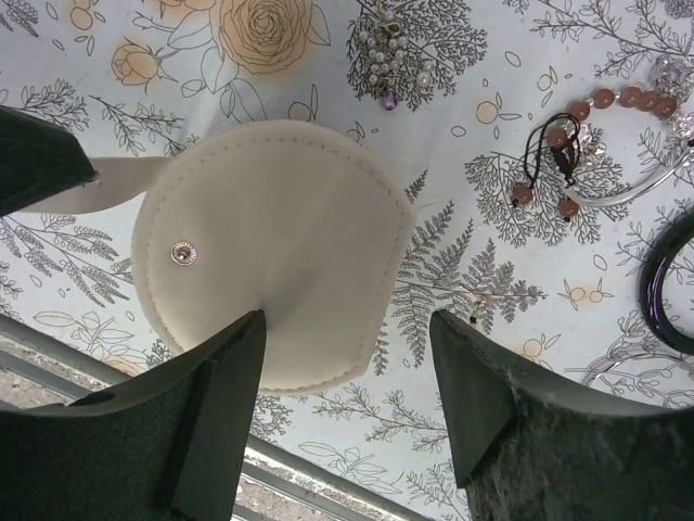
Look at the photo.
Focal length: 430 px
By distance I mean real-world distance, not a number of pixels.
Prompt: I'd like to know the distance between point x=324, y=466 and point x=510, y=429.
Response: 18.2 centimeters

Prompt: I'd like to know the distance between point x=480, y=397 and point x=26, y=267.
Response: 21.8 centimeters

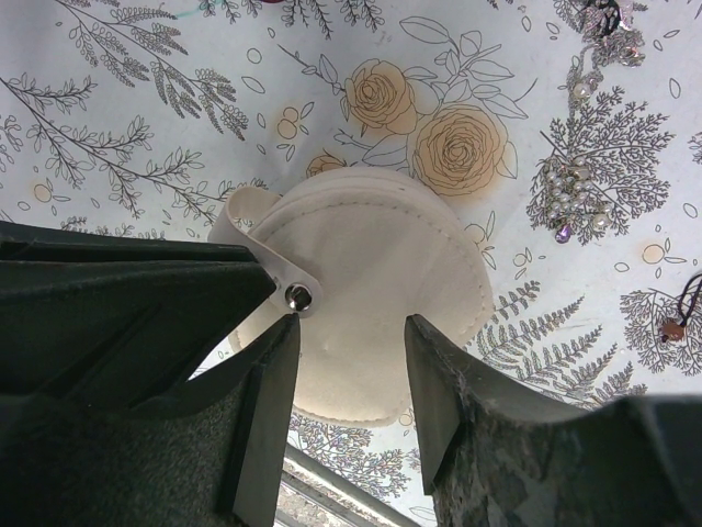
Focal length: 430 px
Prompt: I'd like to know the distance between point x=127, y=200 and point x=626, y=269.
Response: 23.7 centimeters

Prompt: I'd like to know the distance between point x=681, y=203 and point x=166, y=58.
Response: 23.0 centimeters

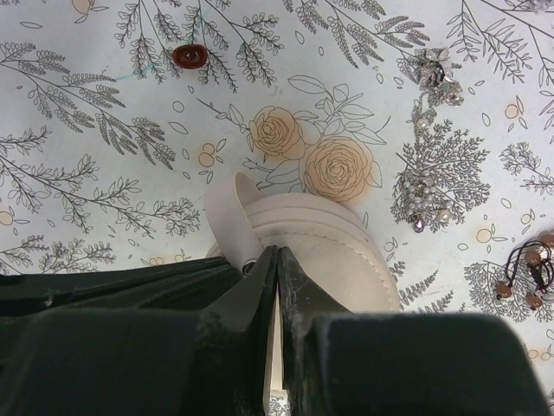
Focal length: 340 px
Prompt: I'd like to know the distance between point x=22, y=282 and point x=53, y=137.
Response: 11.8 centimeters

Prompt: I'd like to know the distance between point x=534, y=162 and point x=312, y=289.
Response: 17.4 centimeters

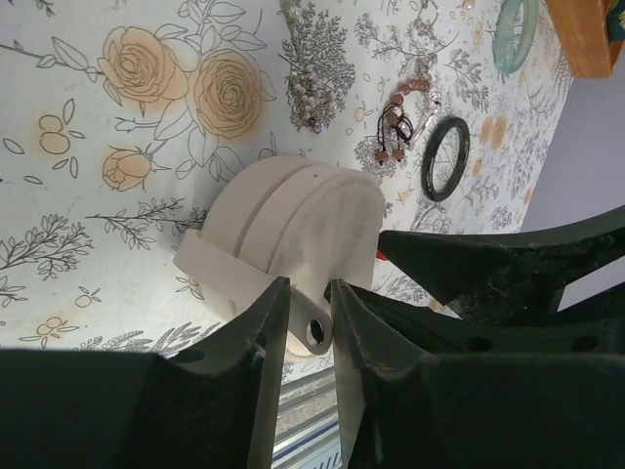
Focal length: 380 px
Prompt: I'd like to know the distance between point x=349, y=400 and point x=159, y=120.
Response: 13.3 centimeters

Prompt: I'd like to know the distance between point x=147, y=152 and point x=353, y=111.
Response: 13.3 centimeters

